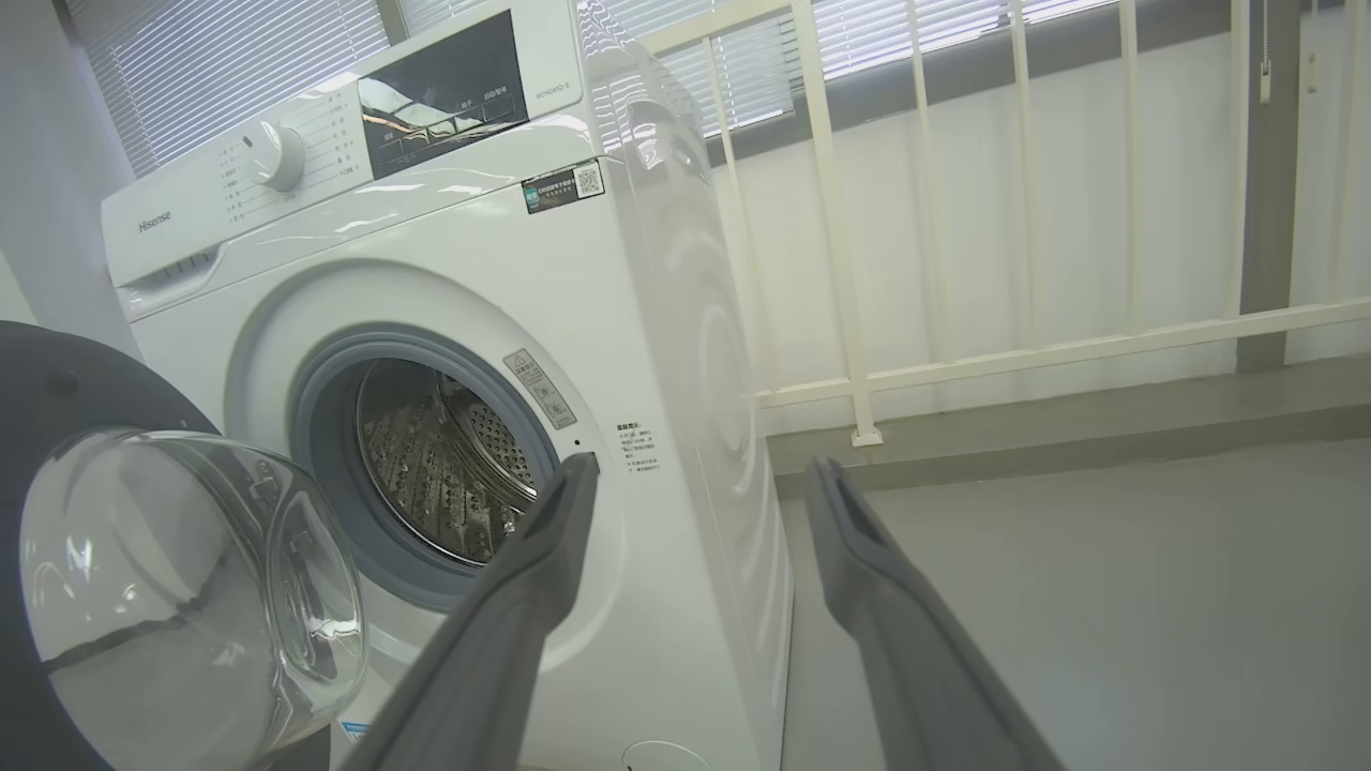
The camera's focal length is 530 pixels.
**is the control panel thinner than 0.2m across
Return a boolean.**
true

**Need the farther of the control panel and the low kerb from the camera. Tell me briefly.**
The low kerb.

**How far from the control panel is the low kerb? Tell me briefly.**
Around 1.349m, point to point.

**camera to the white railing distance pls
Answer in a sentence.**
It's about 1.167m away.

